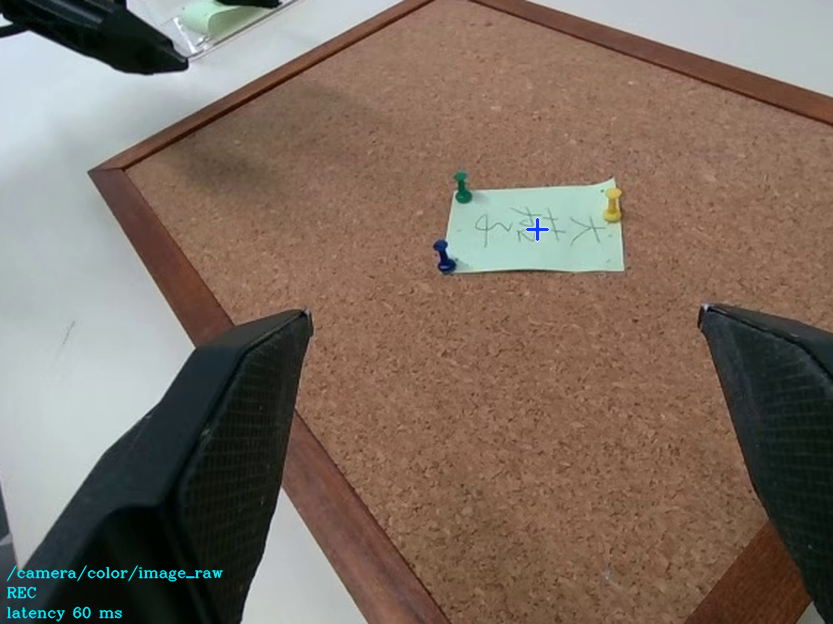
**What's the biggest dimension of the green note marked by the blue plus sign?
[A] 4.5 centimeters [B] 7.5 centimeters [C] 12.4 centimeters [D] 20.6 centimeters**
[B] 7.5 centimeters

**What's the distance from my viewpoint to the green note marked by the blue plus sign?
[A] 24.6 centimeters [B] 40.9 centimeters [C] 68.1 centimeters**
[A] 24.6 centimeters

